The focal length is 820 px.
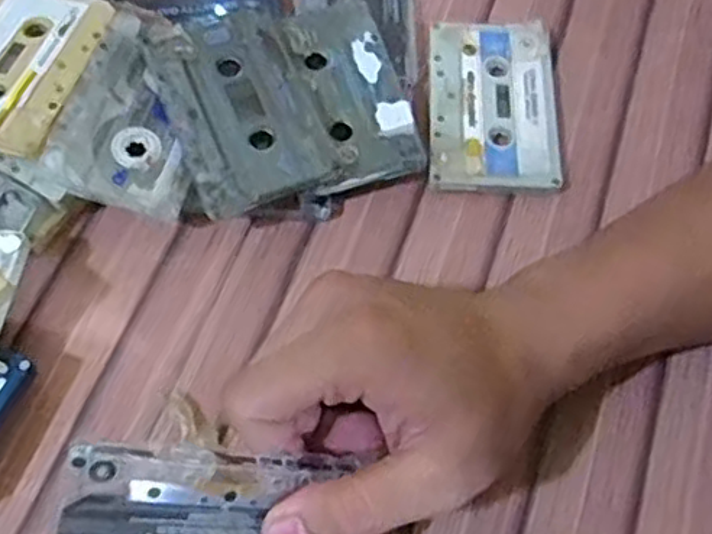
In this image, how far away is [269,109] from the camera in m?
0.38

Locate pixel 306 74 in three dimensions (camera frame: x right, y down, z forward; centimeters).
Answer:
(-2.4, -9.4, 39.9)

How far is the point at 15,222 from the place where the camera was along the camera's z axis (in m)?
0.37

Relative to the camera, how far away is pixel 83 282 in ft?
1.24

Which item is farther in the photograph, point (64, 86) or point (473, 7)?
point (473, 7)

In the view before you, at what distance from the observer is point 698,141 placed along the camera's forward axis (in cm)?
40.9

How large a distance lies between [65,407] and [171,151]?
117 mm

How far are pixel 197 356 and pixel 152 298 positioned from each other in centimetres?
3.5

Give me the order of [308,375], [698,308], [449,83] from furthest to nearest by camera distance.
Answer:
[449,83] → [698,308] → [308,375]

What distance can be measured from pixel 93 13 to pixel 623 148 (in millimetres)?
271

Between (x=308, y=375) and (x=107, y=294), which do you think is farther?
(x=107, y=294)

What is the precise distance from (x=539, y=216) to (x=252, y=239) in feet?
0.45

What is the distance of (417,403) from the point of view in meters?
0.27

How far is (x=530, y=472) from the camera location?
34.2 centimetres

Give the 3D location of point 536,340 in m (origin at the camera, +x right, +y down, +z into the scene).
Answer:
(0.066, 0.026, 0.297)

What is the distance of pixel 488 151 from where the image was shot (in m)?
0.40

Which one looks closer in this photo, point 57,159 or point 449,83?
point 57,159

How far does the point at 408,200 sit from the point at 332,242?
42mm

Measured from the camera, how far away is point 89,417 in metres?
0.35

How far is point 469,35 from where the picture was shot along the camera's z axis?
0.42 meters

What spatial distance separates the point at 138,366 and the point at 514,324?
6.50 inches

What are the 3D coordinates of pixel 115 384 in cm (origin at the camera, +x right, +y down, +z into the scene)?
(-10.1, 4.9, 35.8)

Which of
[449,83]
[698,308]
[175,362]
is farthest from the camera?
[449,83]
